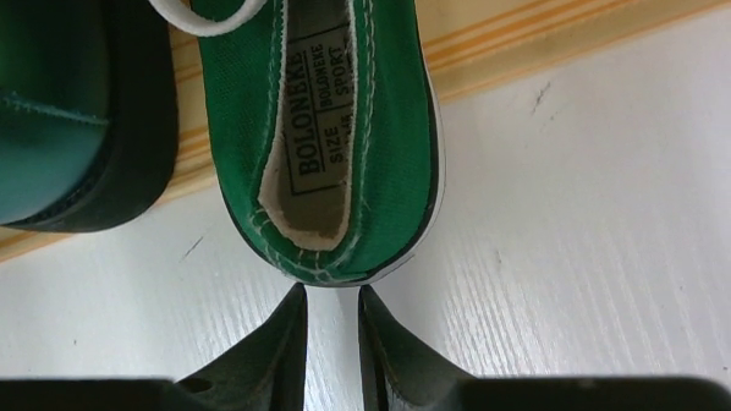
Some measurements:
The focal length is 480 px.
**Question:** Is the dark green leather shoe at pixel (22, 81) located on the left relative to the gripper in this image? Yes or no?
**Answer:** yes

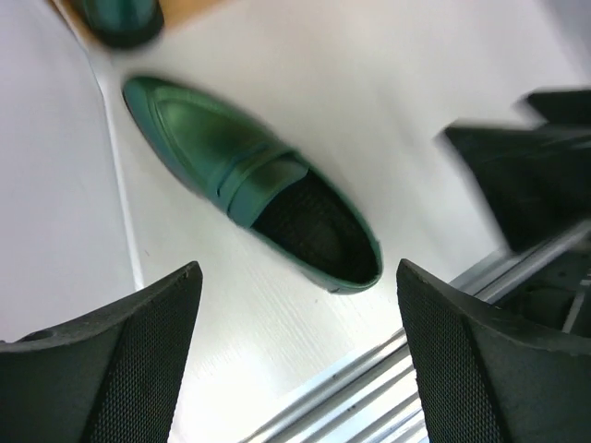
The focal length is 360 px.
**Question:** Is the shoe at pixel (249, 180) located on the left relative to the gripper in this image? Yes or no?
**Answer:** yes

